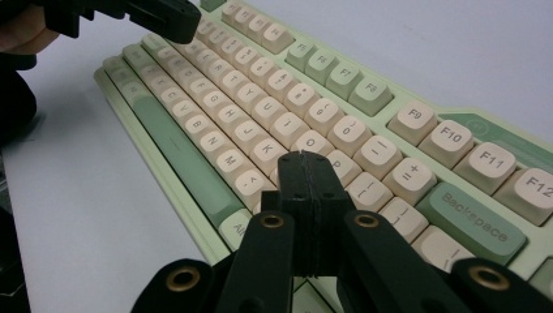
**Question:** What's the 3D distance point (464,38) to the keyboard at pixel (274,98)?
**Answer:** 16.3 cm

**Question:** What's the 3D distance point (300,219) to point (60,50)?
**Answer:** 36.7 cm

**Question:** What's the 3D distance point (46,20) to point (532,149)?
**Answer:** 27.3 cm

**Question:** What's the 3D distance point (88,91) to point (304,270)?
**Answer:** 27.6 cm

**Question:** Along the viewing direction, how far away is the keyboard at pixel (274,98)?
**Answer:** 17.8 cm

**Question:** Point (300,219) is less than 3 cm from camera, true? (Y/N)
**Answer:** N

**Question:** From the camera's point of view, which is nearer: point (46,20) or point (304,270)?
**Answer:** point (304,270)

